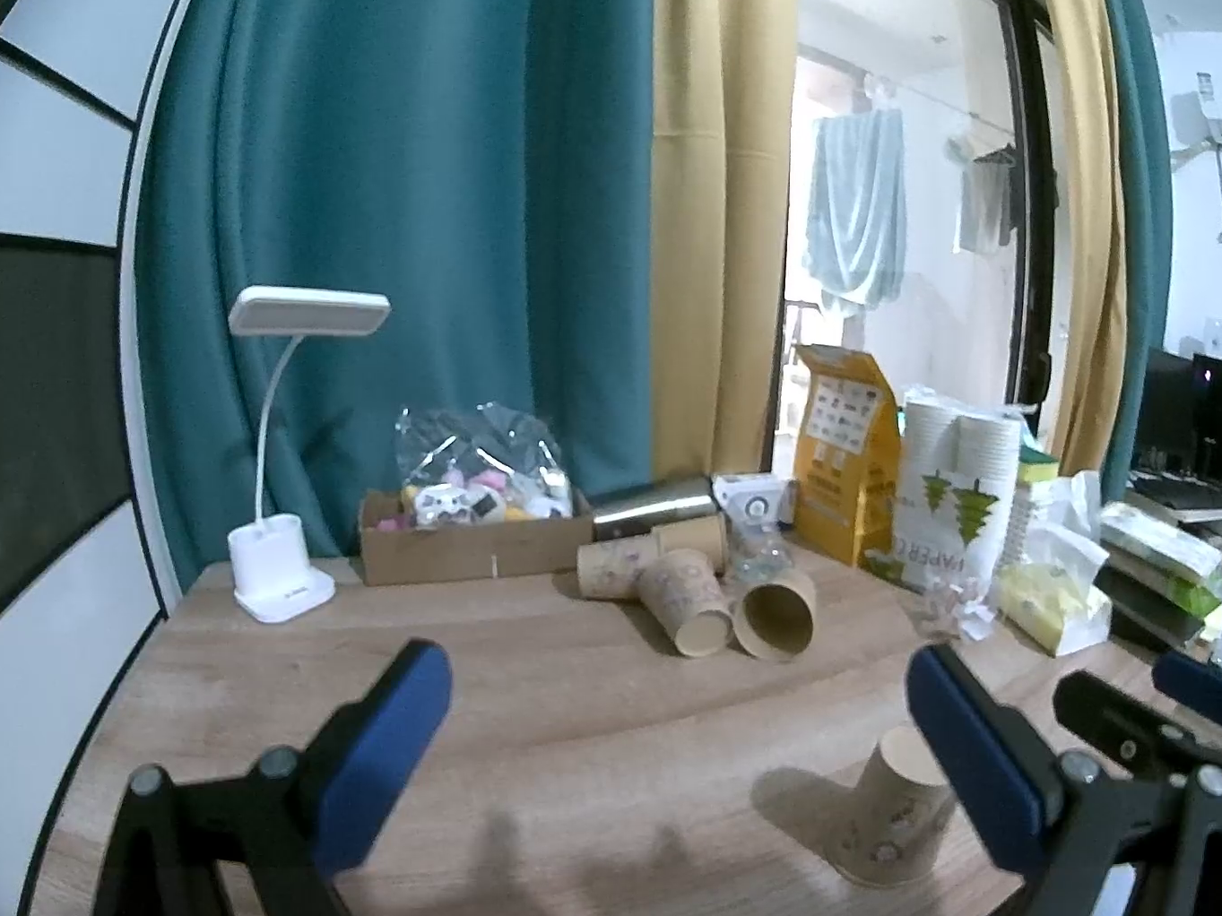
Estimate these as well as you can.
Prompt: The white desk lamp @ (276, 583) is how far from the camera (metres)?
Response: 0.443 m

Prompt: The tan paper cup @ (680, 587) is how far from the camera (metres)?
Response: 0.469 m

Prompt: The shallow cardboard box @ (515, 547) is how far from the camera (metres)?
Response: 0.568 m

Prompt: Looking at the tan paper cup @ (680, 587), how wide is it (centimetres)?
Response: 6.2 cm

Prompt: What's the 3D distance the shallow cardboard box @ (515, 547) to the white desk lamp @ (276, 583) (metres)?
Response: 0.266 m

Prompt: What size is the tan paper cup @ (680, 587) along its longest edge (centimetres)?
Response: 9.9 cm

